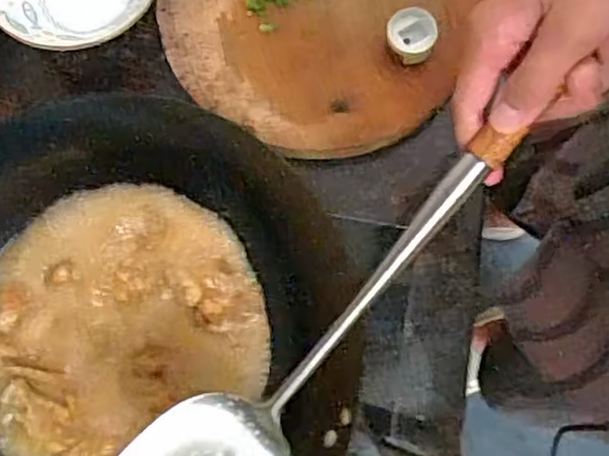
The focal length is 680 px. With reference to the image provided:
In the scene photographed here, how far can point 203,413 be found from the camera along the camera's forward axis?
42.5 cm

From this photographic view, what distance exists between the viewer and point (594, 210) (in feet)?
1.525

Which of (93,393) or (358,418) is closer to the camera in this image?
(358,418)

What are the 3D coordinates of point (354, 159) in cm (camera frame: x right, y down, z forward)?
(5.3, -7.4, 72.8)

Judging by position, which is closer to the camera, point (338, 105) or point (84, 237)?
point (84, 237)

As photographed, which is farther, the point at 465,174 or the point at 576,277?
the point at 576,277

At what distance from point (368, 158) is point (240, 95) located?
6.01 inches

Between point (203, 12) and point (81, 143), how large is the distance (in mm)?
202

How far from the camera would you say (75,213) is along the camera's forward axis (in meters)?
0.603

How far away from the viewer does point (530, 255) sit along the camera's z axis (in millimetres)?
573

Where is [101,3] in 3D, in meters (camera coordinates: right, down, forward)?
(-0.235, -0.260, 0.750)

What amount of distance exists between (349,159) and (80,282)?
303mm

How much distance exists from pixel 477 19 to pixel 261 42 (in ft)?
1.269

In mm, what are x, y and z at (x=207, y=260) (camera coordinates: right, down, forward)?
(-85, 28, 597)

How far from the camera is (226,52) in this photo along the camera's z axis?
697mm

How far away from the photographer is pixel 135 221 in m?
0.601

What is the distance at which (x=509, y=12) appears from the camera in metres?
0.335

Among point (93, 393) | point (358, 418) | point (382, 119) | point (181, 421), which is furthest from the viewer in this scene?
point (382, 119)

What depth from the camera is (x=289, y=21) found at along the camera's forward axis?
2.298 feet

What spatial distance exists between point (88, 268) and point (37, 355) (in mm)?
82

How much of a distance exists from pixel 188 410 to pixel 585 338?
315mm

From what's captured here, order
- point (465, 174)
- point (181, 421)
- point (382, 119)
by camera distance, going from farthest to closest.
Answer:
point (382, 119), point (181, 421), point (465, 174)

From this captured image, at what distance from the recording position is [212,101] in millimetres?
689
